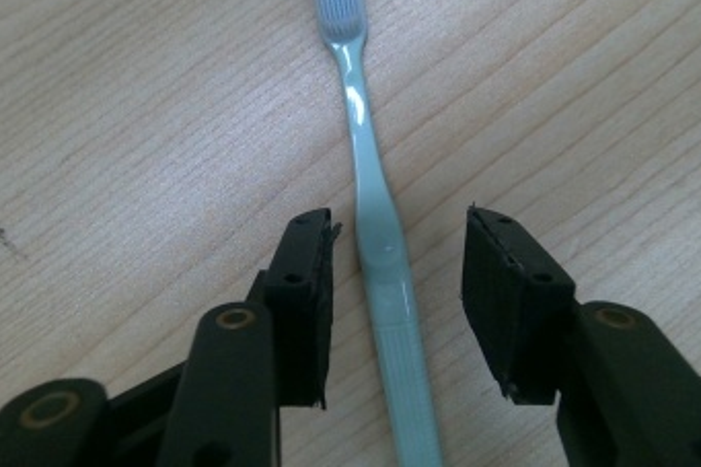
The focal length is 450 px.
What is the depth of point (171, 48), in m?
0.117
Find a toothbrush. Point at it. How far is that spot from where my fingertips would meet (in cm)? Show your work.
Where the fingertips would meet: pixel (394, 245), depth ≈ 11.2 cm
Toothbrush: pixel (340, 1), depth ≈ 11.2 cm
Ahead = object depth - fingertip depth = 11.2 - 11.2 = 0.0 cm
Right of the fingertips ≈ -1.4 cm
Down from the fingertips ≈ -6.2 cm
Straight-line distance = √(ahead² + right² + down²) = √(0.0² + (-1.4)² + (-6.2)²) = 6.4 cm
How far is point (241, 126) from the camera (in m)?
0.120
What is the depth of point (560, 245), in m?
0.123
